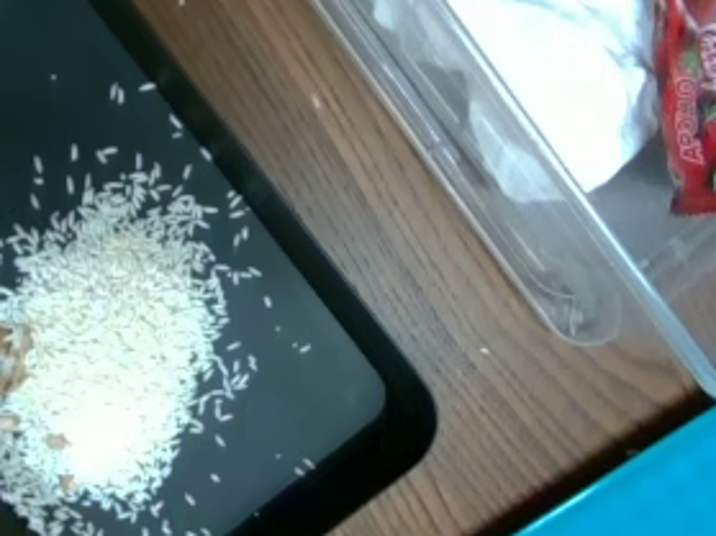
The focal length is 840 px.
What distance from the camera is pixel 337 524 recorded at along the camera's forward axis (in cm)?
38.1

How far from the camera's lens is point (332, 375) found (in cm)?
38.0

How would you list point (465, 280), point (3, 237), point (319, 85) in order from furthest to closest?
point (465, 280), point (319, 85), point (3, 237)

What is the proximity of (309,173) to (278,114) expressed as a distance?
28 millimetres

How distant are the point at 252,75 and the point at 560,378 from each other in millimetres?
199

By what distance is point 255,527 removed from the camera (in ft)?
1.244

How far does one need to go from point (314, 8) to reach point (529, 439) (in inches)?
8.65

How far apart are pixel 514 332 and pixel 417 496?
0.293 ft

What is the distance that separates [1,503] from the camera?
0.349 metres

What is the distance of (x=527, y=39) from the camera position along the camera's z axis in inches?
13.89

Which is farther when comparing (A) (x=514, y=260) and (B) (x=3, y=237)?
(A) (x=514, y=260)

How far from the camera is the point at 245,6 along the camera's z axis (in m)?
0.352

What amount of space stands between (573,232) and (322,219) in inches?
4.32

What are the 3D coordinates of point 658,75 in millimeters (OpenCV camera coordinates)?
(118, -76, 367)

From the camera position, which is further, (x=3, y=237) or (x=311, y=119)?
(x=311, y=119)

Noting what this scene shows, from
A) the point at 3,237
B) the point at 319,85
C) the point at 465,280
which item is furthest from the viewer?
the point at 465,280

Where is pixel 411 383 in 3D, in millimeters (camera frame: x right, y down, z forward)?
(23, 53, 390)

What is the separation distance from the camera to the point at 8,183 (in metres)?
0.336

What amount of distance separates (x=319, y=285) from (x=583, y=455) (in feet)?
0.510

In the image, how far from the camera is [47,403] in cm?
35.0

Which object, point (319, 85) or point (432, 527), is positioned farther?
point (432, 527)

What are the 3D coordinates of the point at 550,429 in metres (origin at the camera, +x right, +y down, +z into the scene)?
(0.089, 0.077, 0.411)

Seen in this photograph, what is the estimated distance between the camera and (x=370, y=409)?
15.23 inches
